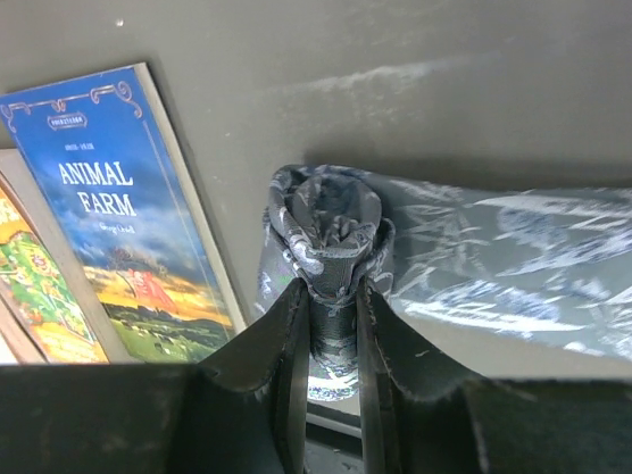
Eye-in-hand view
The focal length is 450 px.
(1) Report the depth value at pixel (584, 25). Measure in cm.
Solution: 11.3
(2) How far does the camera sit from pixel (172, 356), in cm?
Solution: 32.2
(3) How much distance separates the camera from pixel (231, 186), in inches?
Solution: 8.5
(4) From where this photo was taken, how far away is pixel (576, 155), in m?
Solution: 0.129
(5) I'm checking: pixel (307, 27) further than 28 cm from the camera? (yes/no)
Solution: no
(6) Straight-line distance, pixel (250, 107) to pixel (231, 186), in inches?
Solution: 1.8
